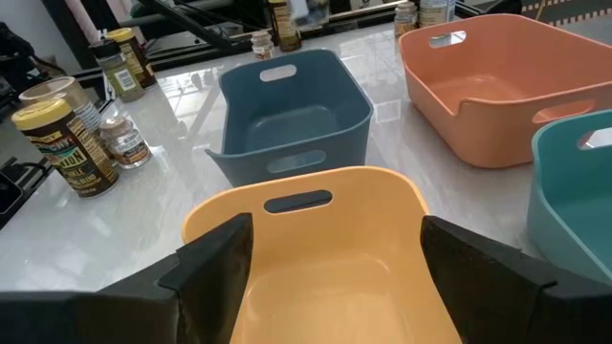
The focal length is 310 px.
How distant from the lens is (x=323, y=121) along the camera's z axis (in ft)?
1.327

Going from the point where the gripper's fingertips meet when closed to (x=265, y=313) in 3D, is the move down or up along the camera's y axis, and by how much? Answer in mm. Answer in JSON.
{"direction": "down", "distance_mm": 80}

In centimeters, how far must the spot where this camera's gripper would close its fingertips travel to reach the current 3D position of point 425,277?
9.0

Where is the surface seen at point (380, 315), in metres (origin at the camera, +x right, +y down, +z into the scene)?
(0.046, 0.094, 0.201)

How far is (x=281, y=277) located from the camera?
0.234m

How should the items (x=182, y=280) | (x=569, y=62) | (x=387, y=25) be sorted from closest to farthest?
(x=182, y=280) < (x=569, y=62) < (x=387, y=25)

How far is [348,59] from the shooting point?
1.893 feet

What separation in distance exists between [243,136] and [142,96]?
357mm

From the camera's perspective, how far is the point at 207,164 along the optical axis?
38.2cm

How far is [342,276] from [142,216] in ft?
0.742

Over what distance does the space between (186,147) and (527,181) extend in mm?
396

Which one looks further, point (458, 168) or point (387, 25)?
point (387, 25)

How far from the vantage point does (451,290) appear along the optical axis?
8.7 cm

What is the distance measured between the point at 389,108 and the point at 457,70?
109mm

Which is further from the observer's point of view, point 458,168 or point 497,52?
point 497,52

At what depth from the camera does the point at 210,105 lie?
20.49 inches

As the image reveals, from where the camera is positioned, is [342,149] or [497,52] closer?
[342,149]

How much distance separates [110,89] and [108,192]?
0.384 meters

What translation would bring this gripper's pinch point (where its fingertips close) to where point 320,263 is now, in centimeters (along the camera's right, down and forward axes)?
(-0.2, 5.1, 12.8)

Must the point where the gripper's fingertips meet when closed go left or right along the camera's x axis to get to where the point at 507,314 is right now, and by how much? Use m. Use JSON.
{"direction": "right", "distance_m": 0.032}

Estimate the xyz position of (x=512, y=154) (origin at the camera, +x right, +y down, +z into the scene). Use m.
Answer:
(0.181, -0.017, 0.274)

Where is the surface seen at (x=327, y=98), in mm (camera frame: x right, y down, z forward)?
(24, -98, 411)

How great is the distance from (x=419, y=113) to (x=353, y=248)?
230 mm

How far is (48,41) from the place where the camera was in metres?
3.147

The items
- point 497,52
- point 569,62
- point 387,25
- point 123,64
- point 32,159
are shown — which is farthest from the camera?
point 387,25

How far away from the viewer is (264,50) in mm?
612

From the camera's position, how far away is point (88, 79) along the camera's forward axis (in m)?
0.742
